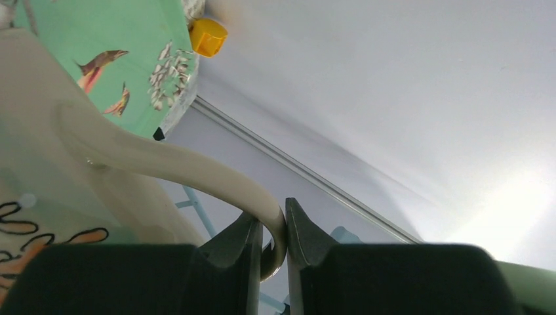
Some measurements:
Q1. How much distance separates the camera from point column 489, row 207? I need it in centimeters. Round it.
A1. 49 centimeters

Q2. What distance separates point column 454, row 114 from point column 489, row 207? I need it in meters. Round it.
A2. 0.25 meters

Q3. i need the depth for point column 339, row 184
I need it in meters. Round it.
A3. 0.80 meters

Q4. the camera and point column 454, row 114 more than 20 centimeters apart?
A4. yes

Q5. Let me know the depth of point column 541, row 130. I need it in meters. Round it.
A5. 0.30 meters

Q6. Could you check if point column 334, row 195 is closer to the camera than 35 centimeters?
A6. no

